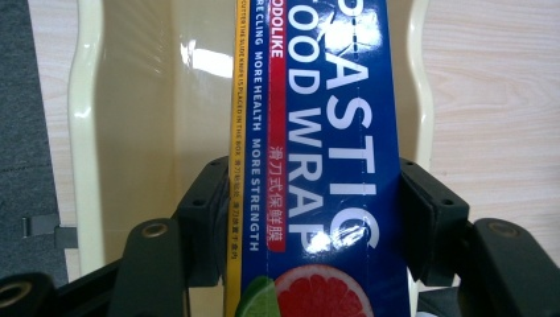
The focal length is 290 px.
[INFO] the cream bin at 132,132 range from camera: 0.16 m.
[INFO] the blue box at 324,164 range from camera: 0.09 m.
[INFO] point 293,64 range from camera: 0.10 m.
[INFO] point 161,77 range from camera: 0.23 m.
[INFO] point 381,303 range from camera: 0.08 m.
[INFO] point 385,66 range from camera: 0.10 m.
